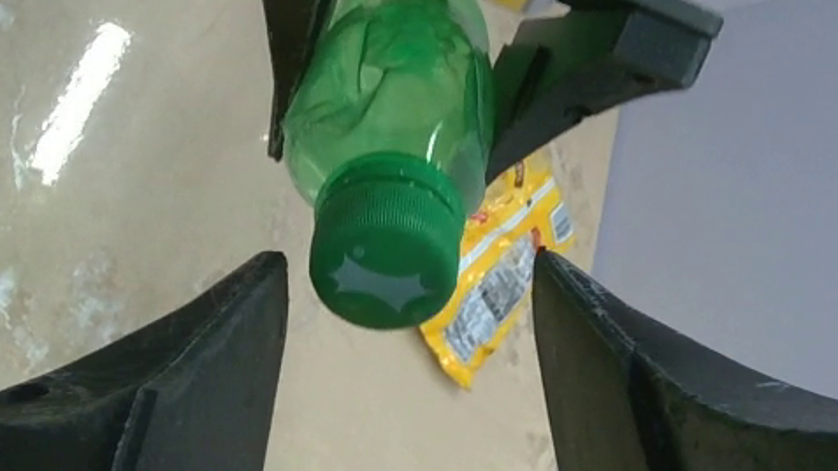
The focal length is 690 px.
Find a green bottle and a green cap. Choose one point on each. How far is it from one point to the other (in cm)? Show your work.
Green bottle: at (390, 118), depth ≈ 16.7 cm
Green cap: at (390, 217), depth ≈ 13.0 cm
Difference in the image plane ≈ 2.2 cm
Depth difference = 16.7 − 13.0 = 3.7 cm
Distance = √(difference in the image plane² + depth difference²) = √(2.2² + 3.7²) = 4.3 cm
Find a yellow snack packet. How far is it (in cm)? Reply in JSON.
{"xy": [524, 217], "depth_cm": 67.8}
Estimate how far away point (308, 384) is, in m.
0.53
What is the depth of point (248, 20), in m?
0.53
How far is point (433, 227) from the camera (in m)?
0.13
